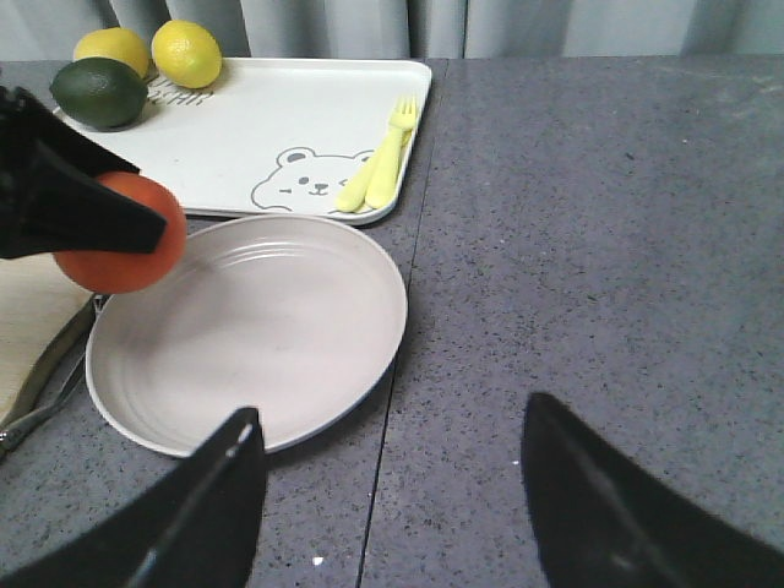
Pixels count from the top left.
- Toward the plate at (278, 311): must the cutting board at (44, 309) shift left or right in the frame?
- right
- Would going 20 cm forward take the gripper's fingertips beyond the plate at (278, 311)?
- no
